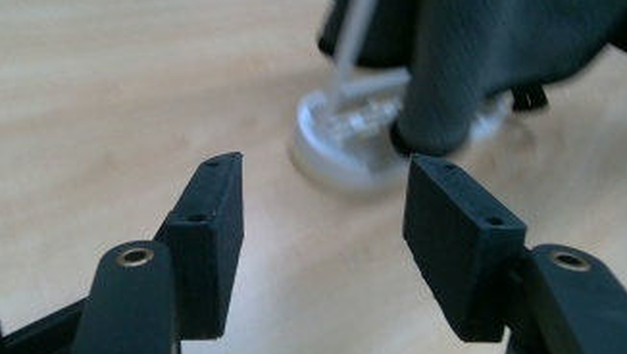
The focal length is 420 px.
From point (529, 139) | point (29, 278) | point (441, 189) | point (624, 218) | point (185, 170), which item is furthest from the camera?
point (529, 139)

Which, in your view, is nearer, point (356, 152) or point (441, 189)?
point (441, 189)

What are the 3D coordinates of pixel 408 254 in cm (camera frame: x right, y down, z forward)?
(4.8, 4.0, 21.9)

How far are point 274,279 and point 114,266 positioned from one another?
0.13 metres

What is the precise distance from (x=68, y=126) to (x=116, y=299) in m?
0.21

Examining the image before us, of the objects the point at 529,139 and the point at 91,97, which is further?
the point at 529,139

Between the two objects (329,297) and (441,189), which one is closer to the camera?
(441,189)

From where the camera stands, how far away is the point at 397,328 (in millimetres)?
190

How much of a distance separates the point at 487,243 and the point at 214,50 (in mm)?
286

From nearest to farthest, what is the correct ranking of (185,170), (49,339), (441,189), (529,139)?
(49,339)
(441,189)
(185,170)
(529,139)

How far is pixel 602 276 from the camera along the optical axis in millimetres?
65

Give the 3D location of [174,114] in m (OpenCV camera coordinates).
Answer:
(-0.088, -0.039, 0.254)

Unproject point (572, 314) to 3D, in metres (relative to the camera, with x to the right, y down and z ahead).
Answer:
(0.033, 0.018, 0.057)

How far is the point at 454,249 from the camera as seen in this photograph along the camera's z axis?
0.08 m

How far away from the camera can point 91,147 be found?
22.0 centimetres

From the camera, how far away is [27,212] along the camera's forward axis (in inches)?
7.28

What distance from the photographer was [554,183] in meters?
0.29

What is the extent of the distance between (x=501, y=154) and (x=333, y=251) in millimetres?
158

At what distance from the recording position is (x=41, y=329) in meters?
0.06

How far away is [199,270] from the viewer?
0.07 m

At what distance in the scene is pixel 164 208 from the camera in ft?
0.67

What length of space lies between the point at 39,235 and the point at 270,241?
0.10m

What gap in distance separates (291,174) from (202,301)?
167 millimetres
